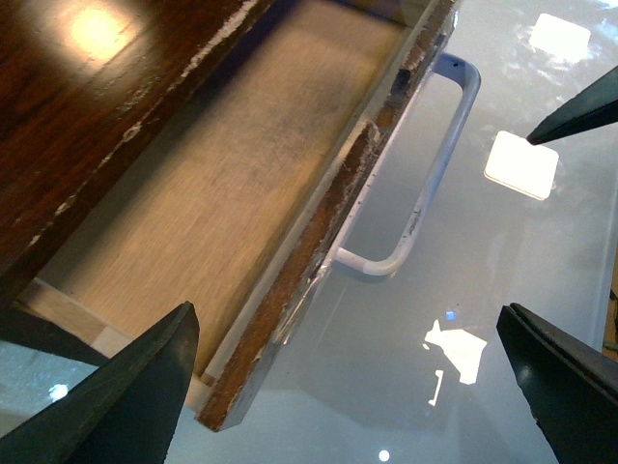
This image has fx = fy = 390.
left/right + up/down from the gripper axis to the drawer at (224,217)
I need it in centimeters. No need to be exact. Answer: Move the gripper 6cm left and 3cm down.
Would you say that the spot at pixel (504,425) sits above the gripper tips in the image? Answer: No.
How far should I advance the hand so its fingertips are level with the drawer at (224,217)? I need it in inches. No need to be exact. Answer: Something like 5in.
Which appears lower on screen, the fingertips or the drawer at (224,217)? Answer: The fingertips are lower in the photo.
